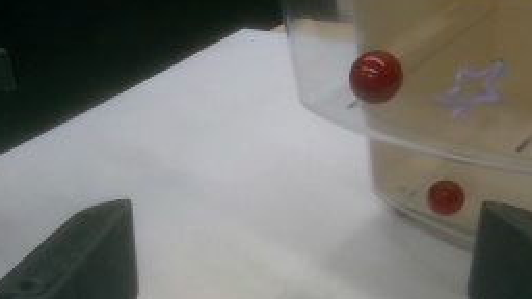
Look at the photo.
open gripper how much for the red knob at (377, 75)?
1.7 centimetres.
